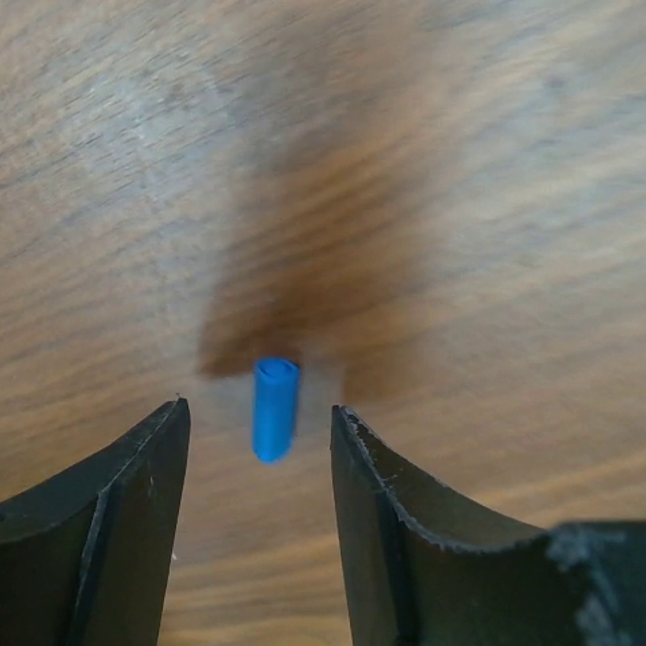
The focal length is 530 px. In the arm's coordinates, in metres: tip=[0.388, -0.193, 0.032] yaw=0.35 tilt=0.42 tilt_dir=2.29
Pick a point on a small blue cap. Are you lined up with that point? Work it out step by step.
Small blue cap: pixel (275, 408)
Going straight down, the gripper lands at: (260, 407)
Offset right in the picture: about 0.004 m
Offset up in the picture: about 0.000 m
Picture right, in the arm's axes = (cos(yaw), sin(yaw)) = (cos(0.35), sin(0.35)) = (0.939, 0.343)
Picture up, in the arm's axes = (-sin(yaw), cos(yaw)) = (-0.343, 0.939)
Move = offset right * picture right + offset up * picture up = 0.004 * (0.939, 0.343) + 0.000 * (-0.343, 0.939) = (0.004, 0.001) m
New position = tip + move = (0.388, -0.193) + (0.004, 0.001) = (0.392, -0.192) m
Length of the move = sqrt(0.004^2 + 0.001^2) = 0.004 m
Lined up (within 0.02 m)? 0.004 < 0.02, so yes
